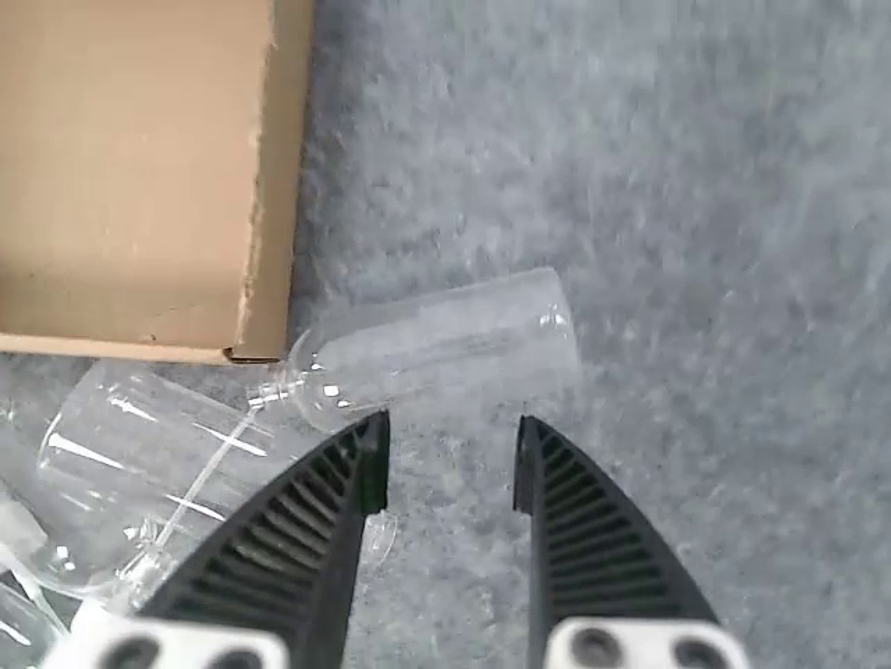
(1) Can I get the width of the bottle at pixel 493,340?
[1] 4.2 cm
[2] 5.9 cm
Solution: [1]
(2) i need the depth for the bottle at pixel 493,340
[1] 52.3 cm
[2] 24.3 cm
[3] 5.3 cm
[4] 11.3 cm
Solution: [2]
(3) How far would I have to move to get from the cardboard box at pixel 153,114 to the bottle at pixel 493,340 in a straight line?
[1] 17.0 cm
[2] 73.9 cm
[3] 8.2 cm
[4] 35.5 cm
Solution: [1]
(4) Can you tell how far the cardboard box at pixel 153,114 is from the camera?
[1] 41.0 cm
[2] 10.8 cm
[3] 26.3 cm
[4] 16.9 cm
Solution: [3]
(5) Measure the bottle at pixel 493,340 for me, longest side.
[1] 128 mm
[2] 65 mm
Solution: [1]
